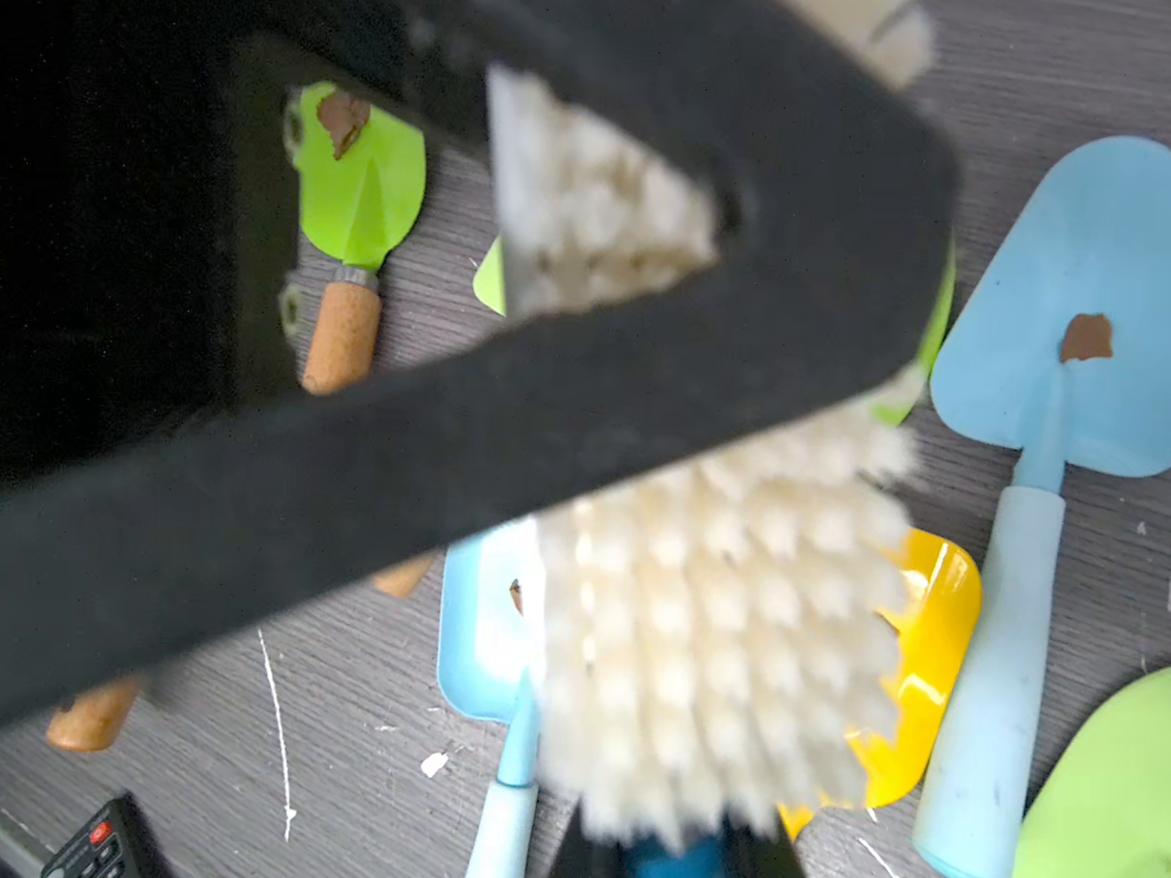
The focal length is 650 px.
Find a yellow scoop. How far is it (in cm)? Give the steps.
Location: (938, 618)
Edges: (875, 806), (952, 542)
Span in pixels = sqrt((952 - 875)^2 + (806 - 542)^2) = 275 px
Actual span: about 7.8 cm
Depth = focal length * actual span / span in pixels = 650 * 7.8 / 275 = 18.4 cm
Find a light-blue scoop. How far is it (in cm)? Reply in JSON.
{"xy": [1098, 252], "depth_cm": 19.0}
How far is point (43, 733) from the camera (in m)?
0.30
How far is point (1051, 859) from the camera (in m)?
0.18
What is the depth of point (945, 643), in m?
0.18
